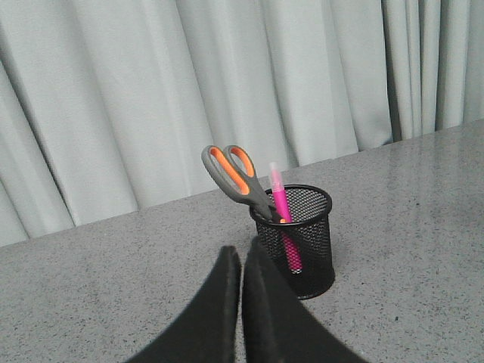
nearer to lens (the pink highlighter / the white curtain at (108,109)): the pink highlighter
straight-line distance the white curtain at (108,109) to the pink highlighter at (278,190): 34.8 cm
